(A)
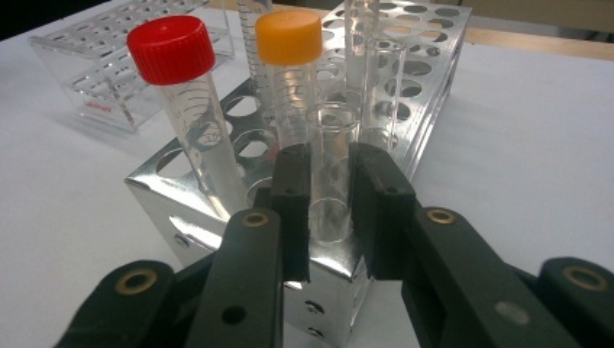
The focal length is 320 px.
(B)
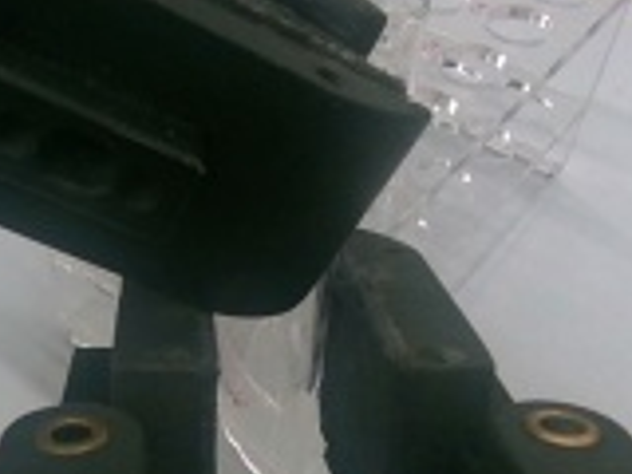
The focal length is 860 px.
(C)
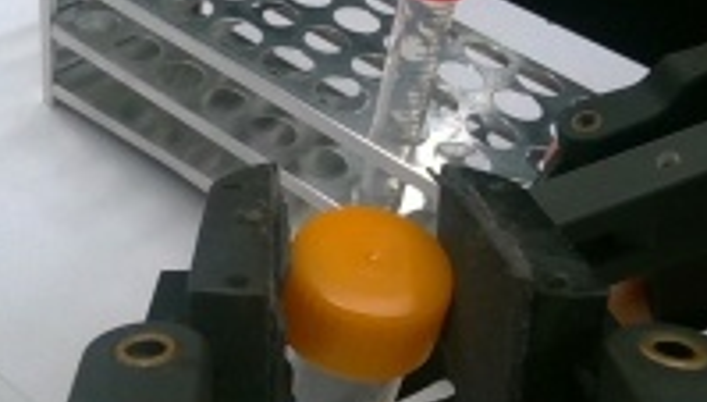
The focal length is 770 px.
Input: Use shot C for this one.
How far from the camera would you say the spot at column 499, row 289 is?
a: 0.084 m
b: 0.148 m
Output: a
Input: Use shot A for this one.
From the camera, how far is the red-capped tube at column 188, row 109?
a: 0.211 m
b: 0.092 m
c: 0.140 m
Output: b
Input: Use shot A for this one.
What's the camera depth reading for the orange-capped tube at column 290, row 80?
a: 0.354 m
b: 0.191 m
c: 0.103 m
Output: c
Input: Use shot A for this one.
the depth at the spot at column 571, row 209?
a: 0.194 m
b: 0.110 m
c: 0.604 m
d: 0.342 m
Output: a
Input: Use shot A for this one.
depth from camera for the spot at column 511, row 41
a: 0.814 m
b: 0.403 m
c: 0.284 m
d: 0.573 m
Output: b
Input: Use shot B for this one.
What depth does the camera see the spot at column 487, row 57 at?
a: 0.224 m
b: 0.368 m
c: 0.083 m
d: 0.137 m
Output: a
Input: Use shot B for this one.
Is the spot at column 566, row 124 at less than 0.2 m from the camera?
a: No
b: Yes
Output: a
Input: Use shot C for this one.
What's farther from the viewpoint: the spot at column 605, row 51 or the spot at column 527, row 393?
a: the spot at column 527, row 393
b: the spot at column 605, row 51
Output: b
